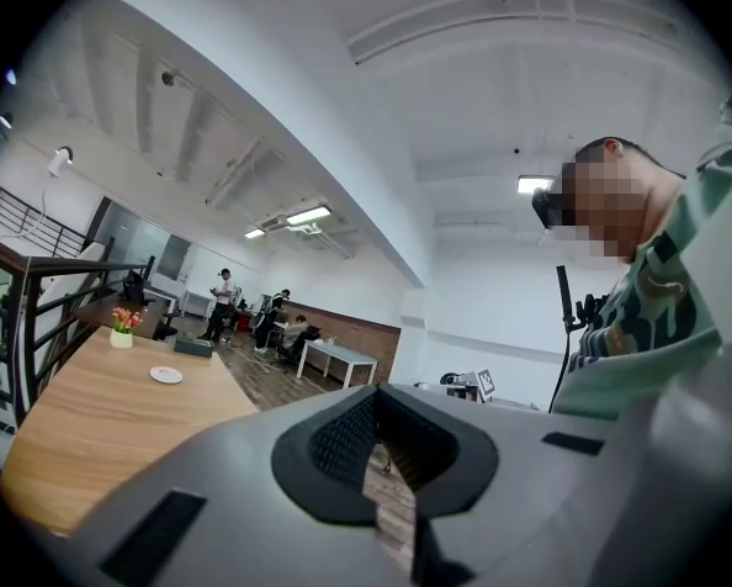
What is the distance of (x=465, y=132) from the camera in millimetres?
1513

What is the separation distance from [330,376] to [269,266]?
464.6cm

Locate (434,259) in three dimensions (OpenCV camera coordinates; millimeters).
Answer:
(1205, -599, 3136)

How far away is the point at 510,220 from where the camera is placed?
2.27m

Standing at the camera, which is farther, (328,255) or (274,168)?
(328,255)

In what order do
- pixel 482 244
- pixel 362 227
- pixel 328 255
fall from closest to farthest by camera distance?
pixel 362 227
pixel 482 244
pixel 328 255

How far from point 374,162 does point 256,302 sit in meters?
6.25

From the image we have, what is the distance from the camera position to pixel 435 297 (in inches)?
115.80

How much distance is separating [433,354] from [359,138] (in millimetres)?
2968

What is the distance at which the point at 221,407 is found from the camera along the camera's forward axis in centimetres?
58.3

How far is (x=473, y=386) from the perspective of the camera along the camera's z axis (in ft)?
1.05

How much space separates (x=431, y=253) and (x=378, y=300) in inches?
52.57

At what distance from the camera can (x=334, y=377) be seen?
12.322 feet

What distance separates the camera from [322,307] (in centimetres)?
436.3

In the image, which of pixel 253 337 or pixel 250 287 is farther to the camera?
pixel 250 287

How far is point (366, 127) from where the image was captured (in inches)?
53.19

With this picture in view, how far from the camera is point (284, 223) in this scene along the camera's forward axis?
11.593 feet

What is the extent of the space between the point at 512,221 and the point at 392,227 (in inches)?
78.57

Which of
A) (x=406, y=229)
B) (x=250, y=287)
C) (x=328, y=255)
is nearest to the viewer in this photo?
(x=406, y=229)

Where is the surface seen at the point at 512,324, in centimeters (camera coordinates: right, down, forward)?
(210.0, 46.0, 224.9)

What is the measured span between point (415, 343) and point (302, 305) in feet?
10.41

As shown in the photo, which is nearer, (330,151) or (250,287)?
(330,151)

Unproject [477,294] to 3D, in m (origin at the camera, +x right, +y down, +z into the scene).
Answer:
(1.718, 0.012, 2.609)
